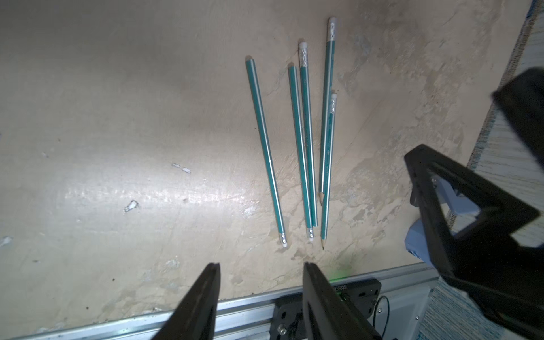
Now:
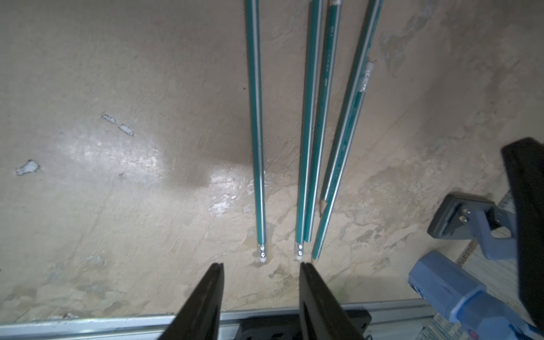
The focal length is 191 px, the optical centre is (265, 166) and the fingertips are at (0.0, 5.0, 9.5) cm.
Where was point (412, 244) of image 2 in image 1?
[400, 215]
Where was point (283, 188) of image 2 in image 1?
[290, 189]
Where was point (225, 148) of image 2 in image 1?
[248, 169]
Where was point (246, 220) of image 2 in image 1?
[268, 217]
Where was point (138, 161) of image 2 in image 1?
[194, 188]
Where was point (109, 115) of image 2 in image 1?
[176, 163]
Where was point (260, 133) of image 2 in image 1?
[269, 154]
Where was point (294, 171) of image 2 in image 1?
[296, 175]
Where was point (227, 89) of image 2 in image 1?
[245, 131]
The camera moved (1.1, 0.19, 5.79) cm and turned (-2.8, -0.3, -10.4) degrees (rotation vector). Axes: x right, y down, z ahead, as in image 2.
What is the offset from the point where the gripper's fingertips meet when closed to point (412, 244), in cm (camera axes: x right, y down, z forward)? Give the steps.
In image 1: (400, 215)
Lens distortion: small, but non-square pixels can throw off triangulation
Depth: about 24.1 cm
Right of the camera: about 18.7 cm
Down from the camera: about 9.3 cm
Offset = (right, down, depth) - fingertips = (18.7, 9.3, 24.1) - (0.0, 5.0, 9.5) = (18.7, 4.3, 14.6) cm
If I closed now, would that point be between the fingertips? no
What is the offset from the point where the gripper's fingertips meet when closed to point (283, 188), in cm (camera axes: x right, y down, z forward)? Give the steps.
In image 1: (290, 189)
Lens distortion: small
Without the rotation = (290, 189) rotated by (2.8, 0.3, 10.4) degrees = (287, 184)
Shift in x = 287 - 283 = 4 px, too small to triangulate
Depth: about 14.7 cm
Right of the camera = (x - centre x) * depth / focal length = (283 - 265) * 14.7 / 191 = 1.4 cm
Down from the camera = (y - centre y) * depth / focal length = (188 - 166) * 14.7 / 191 = 1.7 cm
Offset = (right, down, depth) - fingertips = (1.4, 1.7, 14.7) - (0.0, 5.0, 9.5) = (1.4, -3.3, 5.2) cm
If I closed now, would that point be between the fingertips? no
